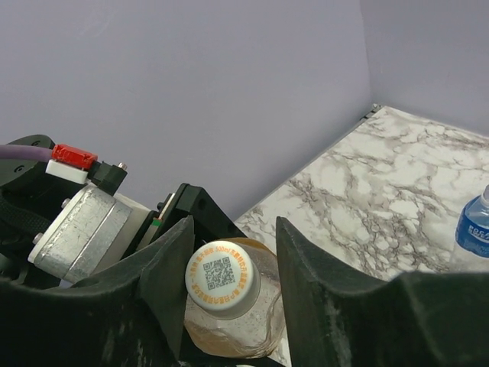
Express the blue label's location in a fingertip-centered frame whose axes match the camera (x forward, y left, z up). Units: cm.
(25.2, -31.0, -5.0)
